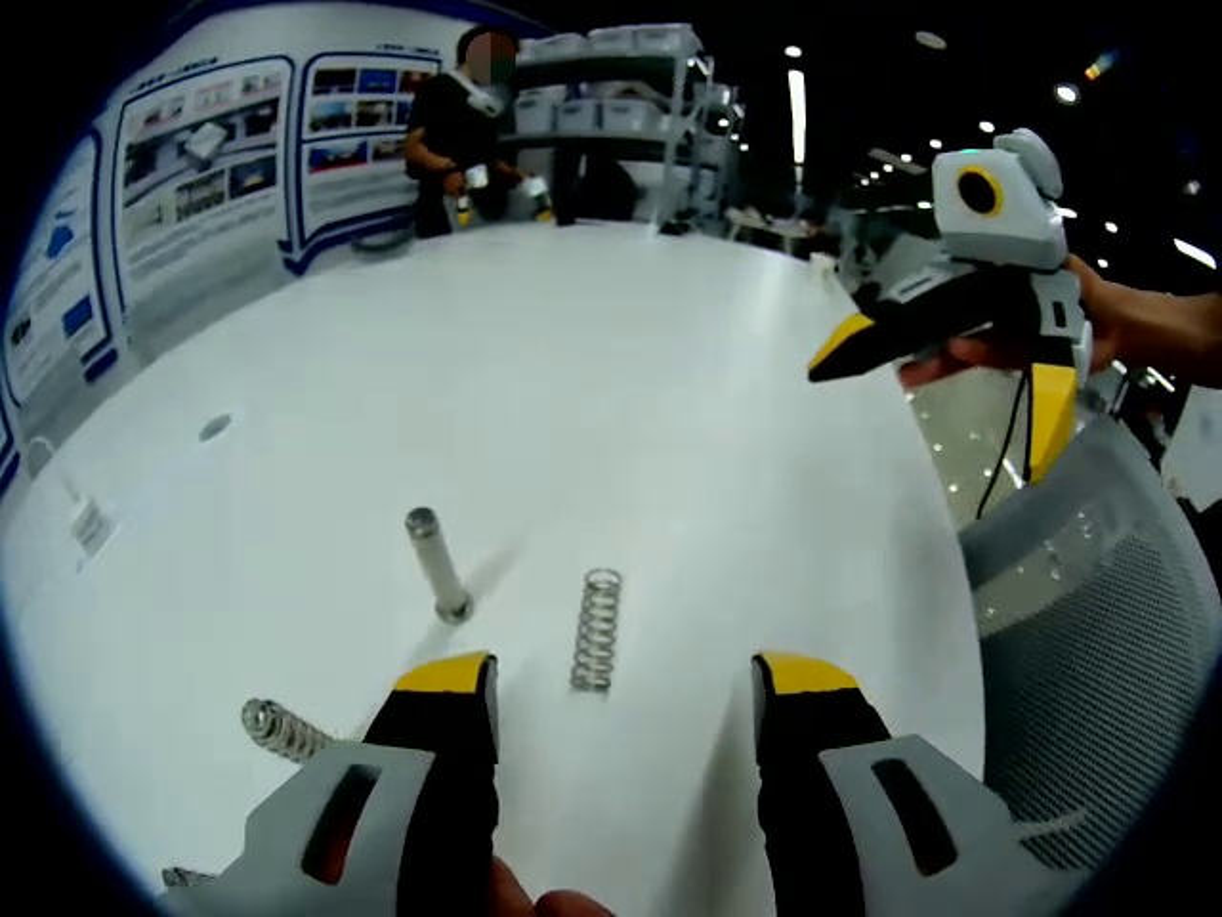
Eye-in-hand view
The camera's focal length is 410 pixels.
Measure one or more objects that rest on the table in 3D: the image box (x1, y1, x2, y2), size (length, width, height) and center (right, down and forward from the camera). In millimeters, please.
metal pin: [405, 508, 474, 623]; [12, 10, 58]; [-64, 43, 137] mm

